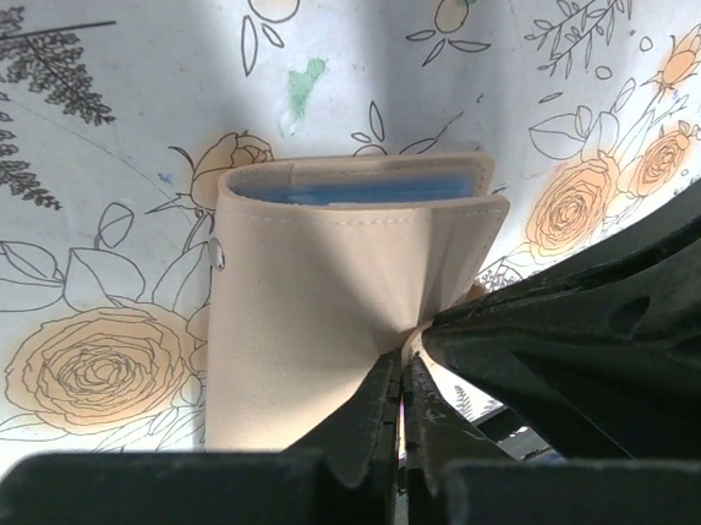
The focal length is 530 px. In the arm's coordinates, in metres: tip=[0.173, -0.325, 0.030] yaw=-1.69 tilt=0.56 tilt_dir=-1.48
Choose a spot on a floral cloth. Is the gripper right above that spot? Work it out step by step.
Floral cloth: at (78, 109)
Where the gripper would land: (366, 322)
Offset right in the image ≈ -0.051 m
Offset up in the image ≈ 0.079 m
Image right, in the arm's axes = (cos(yaw), sin(yaw)) = (cos(-1.69), sin(-1.69)) = (-0.119, -0.993)
Image up, in the arm's axes = (-sin(yaw), cos(yaw)) = (0.993, -0.119)
Move = offset right × image right + offset up × image up = -0.051 × (-0.119, -0.993) + 0.079 × (0.993, -0.119) = (0.085, 0.041) m
Target = tip + move = (0.173, -0.325) + (0.085, 0.041) = (0.258, -0.284) m
Length of the move = √(0.085² + 0.041²) = 0.094 m
Lined up (within 0.02 m)? 0.094 ≥ 0.02, so no
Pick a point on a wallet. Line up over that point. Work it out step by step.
Wallet: at (352, 239)
Where the gripper would land: (366, 322)
Offset right in the image ≈ -0.011 m
Offset up in the image ≈ 0.047 m
Image right, in the arm's axes = (cos(yaw), sin(yaw)) = (cos(-1.69), sin(-1.69)) = (-0.119, -0.993)
Image up, in the arm's axes = (-sin(yaw), cos(yaw)) = (0.993, -0.119)
Move = offset right × image right + offset up × image up = -0.011 × (-0.119, -0.993) + 0.047 × (0.993, -0.119) = (0.048, 0.005) m
Target = tip + move = (0.173, -0.325) + (0.048, 0.005) = (0.221, -0.320) m
Length of the move = √(0.048² + 0.005²) = 0.048 m
Already lined up (within 0.02 m)? 0.048 ≥ 0.02, so no
